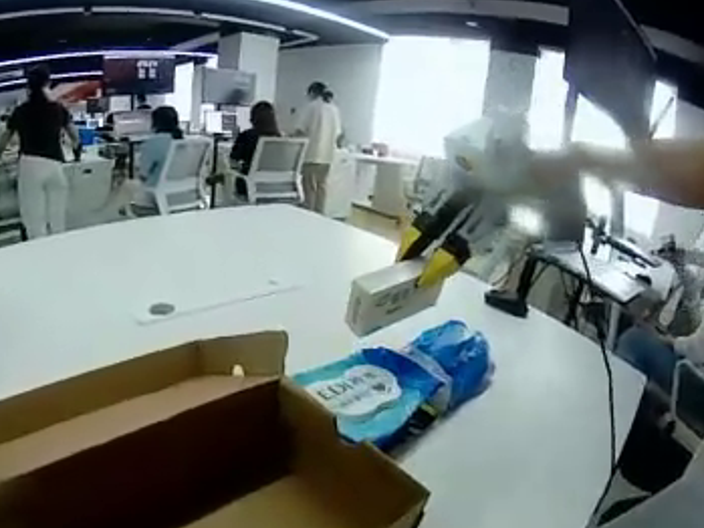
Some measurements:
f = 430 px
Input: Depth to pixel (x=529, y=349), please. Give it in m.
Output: 0.685 m
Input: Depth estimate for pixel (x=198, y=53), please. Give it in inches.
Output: 234.0 in
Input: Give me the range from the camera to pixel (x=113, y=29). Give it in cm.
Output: 477.2 cm
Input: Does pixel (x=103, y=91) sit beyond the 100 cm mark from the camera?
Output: yes
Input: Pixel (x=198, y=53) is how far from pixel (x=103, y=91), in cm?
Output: 400.4 cm
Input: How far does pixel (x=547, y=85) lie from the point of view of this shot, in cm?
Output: 407.6 cm
